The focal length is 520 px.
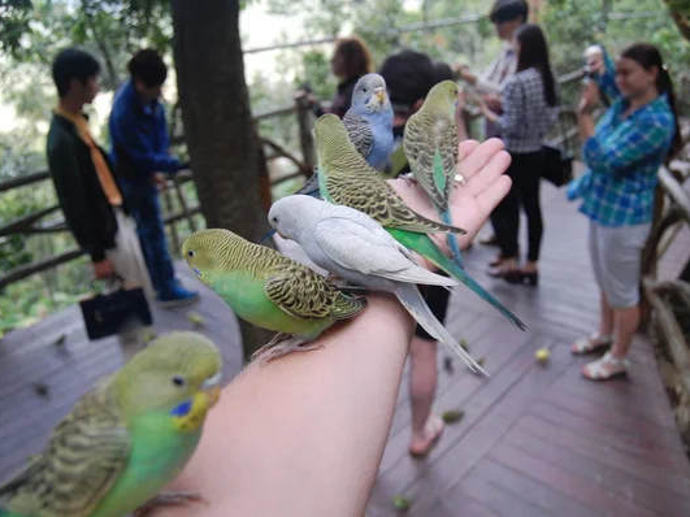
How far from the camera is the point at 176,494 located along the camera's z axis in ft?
3.23

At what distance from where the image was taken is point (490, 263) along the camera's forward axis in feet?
17.0

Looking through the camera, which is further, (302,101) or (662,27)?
(662,27)

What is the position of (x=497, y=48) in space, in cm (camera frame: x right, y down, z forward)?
(375, -518, 1263)

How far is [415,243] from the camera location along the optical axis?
66.2 inches

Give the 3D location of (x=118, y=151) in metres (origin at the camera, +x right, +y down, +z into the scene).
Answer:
(-1.74, -0.83, 4.04)

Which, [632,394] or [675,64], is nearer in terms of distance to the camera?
[632,394]

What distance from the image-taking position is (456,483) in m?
2.82

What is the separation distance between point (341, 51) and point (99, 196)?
184 centimetres

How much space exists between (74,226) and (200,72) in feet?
4.35

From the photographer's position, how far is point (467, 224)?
6.67 ft

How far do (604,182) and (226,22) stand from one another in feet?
7.60

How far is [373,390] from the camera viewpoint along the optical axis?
1.30 meters

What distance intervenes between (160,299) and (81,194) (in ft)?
6.61

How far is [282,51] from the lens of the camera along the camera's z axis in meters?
8.56

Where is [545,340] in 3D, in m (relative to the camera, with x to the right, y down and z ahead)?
(1.56, 0.64, 3.98)

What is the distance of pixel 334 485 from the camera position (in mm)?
1074

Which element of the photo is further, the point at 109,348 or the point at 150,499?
the point at 109,348

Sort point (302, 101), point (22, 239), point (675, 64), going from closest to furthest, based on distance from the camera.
point (22, 239) → point (302, 101) → point (675, 64)

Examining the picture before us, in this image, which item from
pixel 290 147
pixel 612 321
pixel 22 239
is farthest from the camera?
pixel 290 147

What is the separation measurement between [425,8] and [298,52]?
3730 mm

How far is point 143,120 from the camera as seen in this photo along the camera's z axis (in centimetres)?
399

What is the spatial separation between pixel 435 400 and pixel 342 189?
223cm
